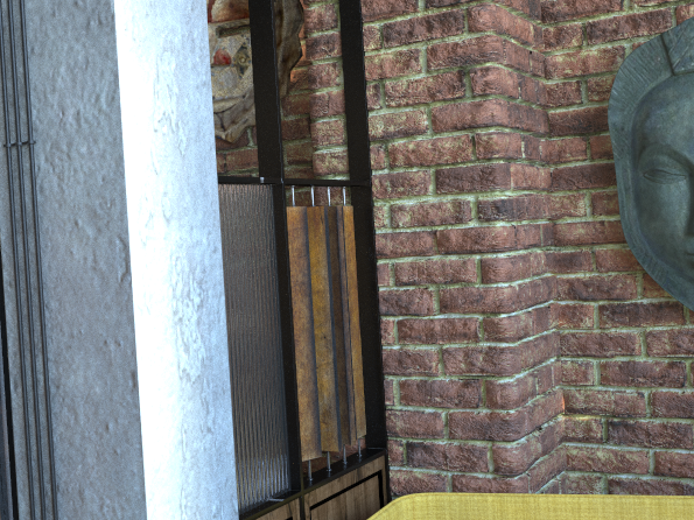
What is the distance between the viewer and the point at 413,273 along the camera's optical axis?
2.27 m

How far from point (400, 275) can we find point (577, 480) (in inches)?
26.7

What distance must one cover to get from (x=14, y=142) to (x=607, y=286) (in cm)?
159

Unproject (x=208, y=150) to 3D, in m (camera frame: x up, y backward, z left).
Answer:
(0.14, -1.32, 0.18)

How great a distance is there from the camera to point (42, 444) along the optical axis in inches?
49.0

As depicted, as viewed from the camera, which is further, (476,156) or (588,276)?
(588,276)

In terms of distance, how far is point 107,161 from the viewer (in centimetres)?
118

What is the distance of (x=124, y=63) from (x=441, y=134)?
1.16 m

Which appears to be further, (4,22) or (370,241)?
(370,241)

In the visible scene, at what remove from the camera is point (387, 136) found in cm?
228

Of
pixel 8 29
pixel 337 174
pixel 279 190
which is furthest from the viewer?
pixel 337 174

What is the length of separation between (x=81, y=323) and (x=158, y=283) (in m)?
0.10

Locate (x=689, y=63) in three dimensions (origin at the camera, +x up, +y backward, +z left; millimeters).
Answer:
(410, -2261, -706)

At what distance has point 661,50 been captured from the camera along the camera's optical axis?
229cm

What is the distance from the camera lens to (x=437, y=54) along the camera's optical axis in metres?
2.22

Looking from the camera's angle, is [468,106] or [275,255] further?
[468,106]

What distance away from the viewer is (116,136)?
117cm

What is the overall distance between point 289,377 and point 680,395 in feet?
3.12

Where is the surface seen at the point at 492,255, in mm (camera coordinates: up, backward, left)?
(9, -2201, -299)

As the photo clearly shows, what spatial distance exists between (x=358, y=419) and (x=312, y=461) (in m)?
0.63

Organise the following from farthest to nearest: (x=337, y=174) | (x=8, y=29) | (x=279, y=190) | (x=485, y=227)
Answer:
(x=337, y=174) → (x=485, y=227) → (x=279, y=190) → (x=8, y=29)

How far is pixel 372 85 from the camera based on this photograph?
2.29m

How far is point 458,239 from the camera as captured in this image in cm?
222
